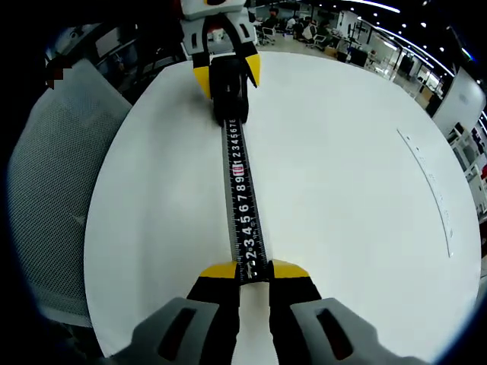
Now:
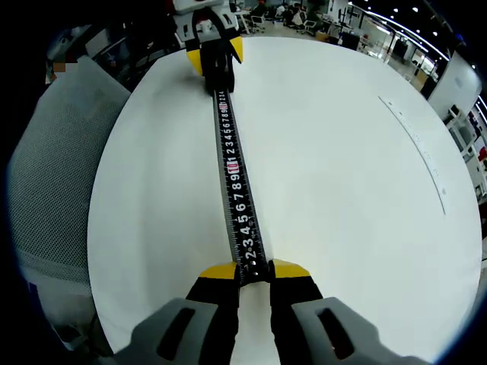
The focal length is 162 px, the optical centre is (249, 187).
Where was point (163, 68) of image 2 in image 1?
[169, 79]
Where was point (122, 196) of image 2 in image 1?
[119, 238]
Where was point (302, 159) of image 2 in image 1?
[322, 216]
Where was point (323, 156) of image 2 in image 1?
[343, 211]
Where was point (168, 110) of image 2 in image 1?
[170, 137]
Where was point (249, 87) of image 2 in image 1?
[265, 116]
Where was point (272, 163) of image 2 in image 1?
[289, 222]
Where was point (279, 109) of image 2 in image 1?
[298, 148]
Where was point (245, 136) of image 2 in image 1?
[259, 185]
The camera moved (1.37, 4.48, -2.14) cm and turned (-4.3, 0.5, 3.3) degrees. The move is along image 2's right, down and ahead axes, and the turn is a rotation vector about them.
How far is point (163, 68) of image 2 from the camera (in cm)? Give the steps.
Same point in image 1: (169, 79)
Lens distortion: too large to triangulate
Depth: about 32.0 cm
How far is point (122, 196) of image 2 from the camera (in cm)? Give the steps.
Same point in image 1: (119, 238)
Lens distortion: too large to triangulate
Depth: about 15.7 cm
